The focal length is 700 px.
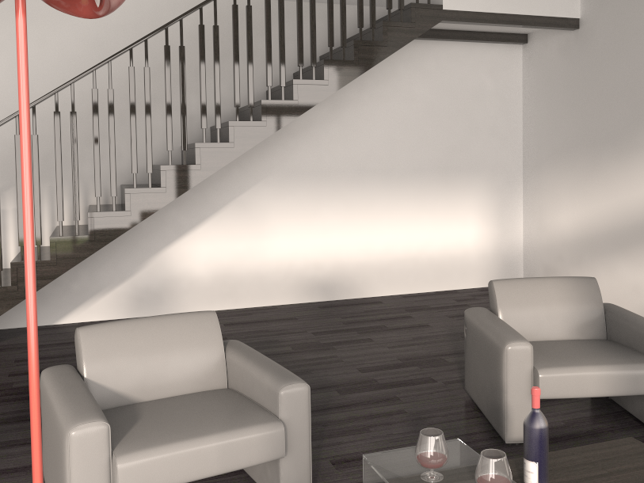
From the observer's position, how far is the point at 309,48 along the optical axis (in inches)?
271

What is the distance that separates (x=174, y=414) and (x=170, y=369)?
364 mm

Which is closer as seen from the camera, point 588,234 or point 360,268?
point 588,234

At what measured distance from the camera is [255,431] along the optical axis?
109 inches

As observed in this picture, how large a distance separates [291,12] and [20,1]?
5.99 metres

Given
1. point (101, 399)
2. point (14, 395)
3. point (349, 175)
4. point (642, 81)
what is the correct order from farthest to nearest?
point (349, 175)
point (642, 81)
point (14, 395)
point (101, 399)

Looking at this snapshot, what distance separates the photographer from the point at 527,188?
7.68m

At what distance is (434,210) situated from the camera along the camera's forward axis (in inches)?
294

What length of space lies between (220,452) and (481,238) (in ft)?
18.0

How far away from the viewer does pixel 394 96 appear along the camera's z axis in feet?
23.6

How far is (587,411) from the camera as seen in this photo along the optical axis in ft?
13.0

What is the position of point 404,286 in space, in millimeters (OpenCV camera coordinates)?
(875, 472, 7461)

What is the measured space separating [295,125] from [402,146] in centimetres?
118

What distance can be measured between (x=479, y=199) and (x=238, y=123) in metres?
3.11

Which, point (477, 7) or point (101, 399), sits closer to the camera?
point (101, 399)

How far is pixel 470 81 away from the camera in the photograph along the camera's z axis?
7.44 meters

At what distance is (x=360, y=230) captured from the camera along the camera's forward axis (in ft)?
23.8

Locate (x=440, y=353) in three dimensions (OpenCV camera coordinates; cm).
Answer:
(87, 82, 520)

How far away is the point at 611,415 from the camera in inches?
154

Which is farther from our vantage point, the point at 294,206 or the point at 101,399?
the point at 294,206

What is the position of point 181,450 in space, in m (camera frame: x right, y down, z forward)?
(-0.51, 0.75, 2.63)

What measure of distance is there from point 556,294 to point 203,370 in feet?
6.81

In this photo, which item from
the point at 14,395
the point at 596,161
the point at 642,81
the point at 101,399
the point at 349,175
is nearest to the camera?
the point at 101,399
